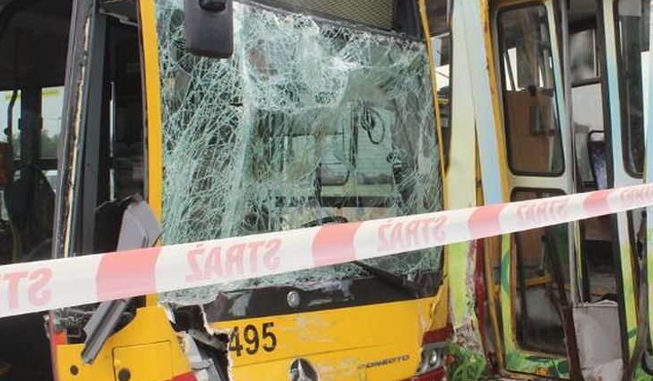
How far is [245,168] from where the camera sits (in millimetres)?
4377

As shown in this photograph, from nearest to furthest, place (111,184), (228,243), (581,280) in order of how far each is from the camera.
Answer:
(228,243) < (111,184) < (581,280)

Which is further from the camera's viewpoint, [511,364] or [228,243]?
[511,364]

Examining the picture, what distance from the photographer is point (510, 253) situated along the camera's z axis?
5.49 metres

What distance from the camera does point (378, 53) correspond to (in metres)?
5.10

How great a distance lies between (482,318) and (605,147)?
4.15ft

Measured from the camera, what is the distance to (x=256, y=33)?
4422 millimetres

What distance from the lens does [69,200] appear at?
3910 mm

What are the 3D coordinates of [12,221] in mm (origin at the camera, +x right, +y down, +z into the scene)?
(-1666, 164, 5366)

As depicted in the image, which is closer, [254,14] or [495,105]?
[254,14]

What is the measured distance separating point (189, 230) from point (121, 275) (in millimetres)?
930

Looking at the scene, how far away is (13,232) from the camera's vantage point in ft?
17.6

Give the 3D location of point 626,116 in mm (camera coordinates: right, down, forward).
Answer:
(1578, -391, 4907)

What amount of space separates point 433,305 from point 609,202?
1.64 meters

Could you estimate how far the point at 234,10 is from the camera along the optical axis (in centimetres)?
435

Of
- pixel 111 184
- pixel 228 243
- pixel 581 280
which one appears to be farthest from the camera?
pixel 581 280

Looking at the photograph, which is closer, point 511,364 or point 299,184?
point 299,184

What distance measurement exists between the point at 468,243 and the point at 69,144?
8.35ft

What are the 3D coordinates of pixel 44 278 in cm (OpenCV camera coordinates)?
(-87, 27, 311)

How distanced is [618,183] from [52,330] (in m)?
2.81

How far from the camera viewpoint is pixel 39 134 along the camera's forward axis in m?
5.32

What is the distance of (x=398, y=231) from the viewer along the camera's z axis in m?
3.70

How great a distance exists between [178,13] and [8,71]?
1.52 m
